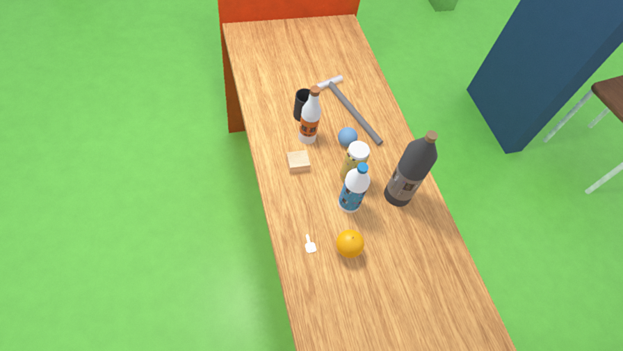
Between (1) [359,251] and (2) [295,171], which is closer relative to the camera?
(1) [359,251]

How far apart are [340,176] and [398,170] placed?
205mm

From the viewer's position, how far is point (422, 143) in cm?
108.0

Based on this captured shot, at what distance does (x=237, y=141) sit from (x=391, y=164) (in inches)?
42.98

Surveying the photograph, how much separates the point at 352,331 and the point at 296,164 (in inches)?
20.40

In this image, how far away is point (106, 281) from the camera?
1.761 meters

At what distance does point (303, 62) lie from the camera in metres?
1.599

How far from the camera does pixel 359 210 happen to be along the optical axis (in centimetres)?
127.3

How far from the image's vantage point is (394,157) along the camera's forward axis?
140.0 cm

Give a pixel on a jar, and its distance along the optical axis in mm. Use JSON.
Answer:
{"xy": [354, 157], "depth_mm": 1198}

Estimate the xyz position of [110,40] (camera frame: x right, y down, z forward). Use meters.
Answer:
(-1.236, -0.833, 2.534)

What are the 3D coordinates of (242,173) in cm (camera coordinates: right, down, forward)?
(-35.8, -0.9, 212.8)

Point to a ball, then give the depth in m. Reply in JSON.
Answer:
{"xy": [347, 136], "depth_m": 1.349}

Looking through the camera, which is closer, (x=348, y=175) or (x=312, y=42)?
(x=348, y=175)

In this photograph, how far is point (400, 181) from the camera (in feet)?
3.925

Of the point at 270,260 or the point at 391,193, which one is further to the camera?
the point at 270,260

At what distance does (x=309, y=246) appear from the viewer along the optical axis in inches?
46.67

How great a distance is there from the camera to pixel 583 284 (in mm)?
2017

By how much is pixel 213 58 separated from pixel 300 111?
1.388 m

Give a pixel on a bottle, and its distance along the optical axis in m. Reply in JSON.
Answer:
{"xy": [354, 189], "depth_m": 1.149}
